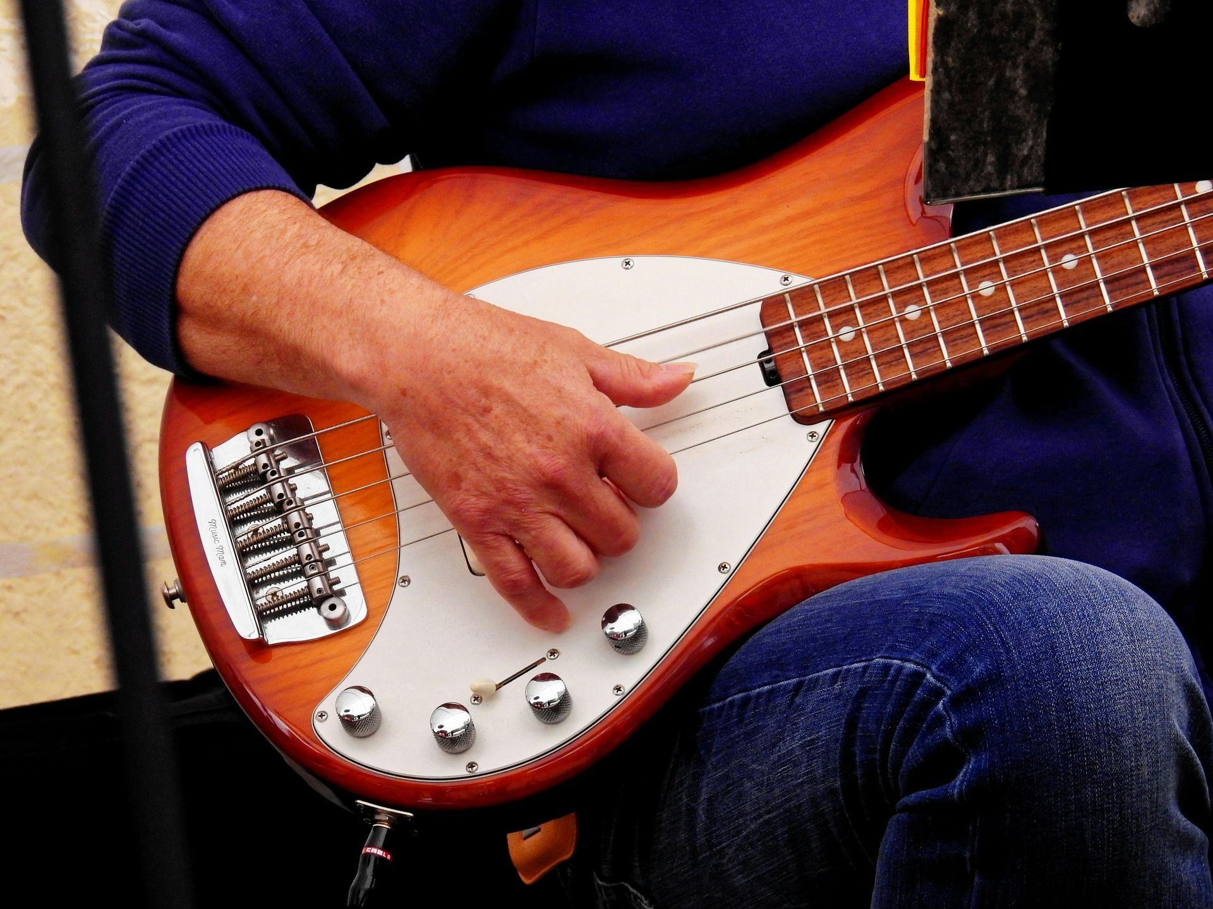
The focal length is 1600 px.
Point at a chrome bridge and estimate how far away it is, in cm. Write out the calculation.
Location: (275, 533)
Edges: (242, 434), (309, 640)
Apparent size = √((309 - 242)² + (640 - 434)²) = 217 px
Real size ≈ 10.3 cm
Depth = focal length × real size / apparent size = 1600 × 10.3 / 217 = 75.9 cm
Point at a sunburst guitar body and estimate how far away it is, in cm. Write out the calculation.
Location: (700, 567)
Edges: (239, 701), (942, 210)
Apparent size = √((942 - 239)² + (701 - 210)²) = 857 px
Real size ≈ 41.0 cm
Depth = focal length × real size / apparent size = 1600 × 41.0 / 857 = 76.5 cm
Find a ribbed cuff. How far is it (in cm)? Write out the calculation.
Location: (174, 222)
Edges: (122, 336), (222, 125)
Apparent size = √((222 - 122)² + (336 - 125)²) = 233 px
Real size ≈ 11.1 cm
Depth = focal length × real size / apparent size = 1600 × 11.1 / 233 = 76.2 cm
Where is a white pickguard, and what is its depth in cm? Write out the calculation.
Location: (648, 576)
Edges: (404, 776), (775, 274)
Apparent size = √((775 - 404)² + (776 - 274)²) = 624 px
Real size ≈ 29.7 cm
Depth = focal length × real size / apparent size = 1600 × 29.7 / 624 = 76.2 cm
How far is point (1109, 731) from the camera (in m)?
0.657
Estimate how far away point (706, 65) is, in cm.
80.9
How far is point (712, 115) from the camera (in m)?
0.811
